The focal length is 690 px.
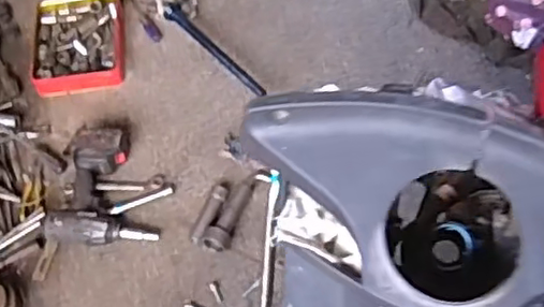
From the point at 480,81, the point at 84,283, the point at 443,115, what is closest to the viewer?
the point at 443,115

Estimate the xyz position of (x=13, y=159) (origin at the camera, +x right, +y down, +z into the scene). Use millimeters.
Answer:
(-580, 13, 1554)

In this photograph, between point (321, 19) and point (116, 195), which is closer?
point (116, 195)

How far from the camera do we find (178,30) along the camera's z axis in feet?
5.68

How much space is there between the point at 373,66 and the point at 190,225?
0.58 m

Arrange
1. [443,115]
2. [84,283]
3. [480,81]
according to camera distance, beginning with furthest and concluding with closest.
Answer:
1. [480,81]
2. [84,283]
3. [443,115]

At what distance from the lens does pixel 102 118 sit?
1.61 metres

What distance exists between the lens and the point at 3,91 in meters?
1.65

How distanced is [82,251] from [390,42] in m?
0.86

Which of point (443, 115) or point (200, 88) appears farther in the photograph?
point (200, 88)

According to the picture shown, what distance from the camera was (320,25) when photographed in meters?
1.69

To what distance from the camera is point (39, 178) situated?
1533 mm

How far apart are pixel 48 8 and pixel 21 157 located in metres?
0.43

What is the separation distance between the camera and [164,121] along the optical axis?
5.266 ft

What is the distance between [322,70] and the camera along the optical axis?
163.7 cm

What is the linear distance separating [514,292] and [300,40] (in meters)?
1.29

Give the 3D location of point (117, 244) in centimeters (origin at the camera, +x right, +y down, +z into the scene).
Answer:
(-32.0, 18.8, 143.4)

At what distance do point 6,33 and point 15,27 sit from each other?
0.088ft

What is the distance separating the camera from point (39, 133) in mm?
1590

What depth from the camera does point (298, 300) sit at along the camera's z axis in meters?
0.93

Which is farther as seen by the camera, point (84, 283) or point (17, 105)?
point (17, 105)

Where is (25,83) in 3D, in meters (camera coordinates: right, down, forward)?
(-0.590, -0.168, 1.654)

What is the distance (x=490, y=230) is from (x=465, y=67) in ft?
3.60
